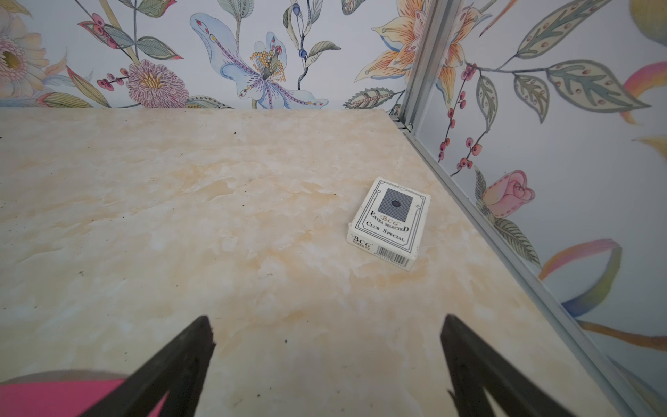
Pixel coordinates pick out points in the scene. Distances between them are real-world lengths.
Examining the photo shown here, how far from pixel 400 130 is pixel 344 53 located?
0.163 metres

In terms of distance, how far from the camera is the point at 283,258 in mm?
219

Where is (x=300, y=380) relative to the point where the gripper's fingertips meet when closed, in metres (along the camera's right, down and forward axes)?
(-0.018, 0.061, 0.059)

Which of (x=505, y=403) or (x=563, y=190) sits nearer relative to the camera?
(x=505, y=403)

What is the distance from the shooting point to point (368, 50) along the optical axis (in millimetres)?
421

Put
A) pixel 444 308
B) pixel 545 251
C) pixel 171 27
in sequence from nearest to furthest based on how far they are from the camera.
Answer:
pixel 444 308 → pixel 545 251 → pixel 171 27

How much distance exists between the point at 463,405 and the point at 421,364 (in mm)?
98

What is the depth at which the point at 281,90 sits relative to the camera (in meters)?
0.434

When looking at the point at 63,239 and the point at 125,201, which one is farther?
the point at 125,201

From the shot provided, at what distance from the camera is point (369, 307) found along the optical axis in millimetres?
193

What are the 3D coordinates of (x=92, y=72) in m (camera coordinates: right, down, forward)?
(-0.366, -0.187, 0.364)

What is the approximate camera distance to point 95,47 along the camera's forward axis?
346 mm

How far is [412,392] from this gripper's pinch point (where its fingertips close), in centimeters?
10.8

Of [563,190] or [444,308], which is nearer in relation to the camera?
[444,308]

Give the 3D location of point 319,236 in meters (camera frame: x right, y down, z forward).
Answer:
(-0.006, 0.035, 0.240)

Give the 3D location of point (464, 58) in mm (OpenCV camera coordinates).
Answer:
(224, -213, 375)

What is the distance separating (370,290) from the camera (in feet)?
0.669

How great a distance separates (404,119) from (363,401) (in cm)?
47.6

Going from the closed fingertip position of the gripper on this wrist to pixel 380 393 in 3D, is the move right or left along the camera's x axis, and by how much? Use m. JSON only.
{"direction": "right", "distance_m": 0.035}

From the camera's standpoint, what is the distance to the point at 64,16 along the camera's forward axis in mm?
319

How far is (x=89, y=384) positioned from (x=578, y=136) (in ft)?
1.469

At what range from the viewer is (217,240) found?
0.226m

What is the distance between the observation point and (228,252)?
218 mm

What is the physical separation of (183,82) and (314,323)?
421 millimetres

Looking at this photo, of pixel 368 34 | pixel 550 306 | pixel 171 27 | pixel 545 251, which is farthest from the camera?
pixel 368 34

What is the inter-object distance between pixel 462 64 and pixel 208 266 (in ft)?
1.485

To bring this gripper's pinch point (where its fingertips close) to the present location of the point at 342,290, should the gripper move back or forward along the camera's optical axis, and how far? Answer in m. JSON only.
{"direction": "forward", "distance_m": 0.107}
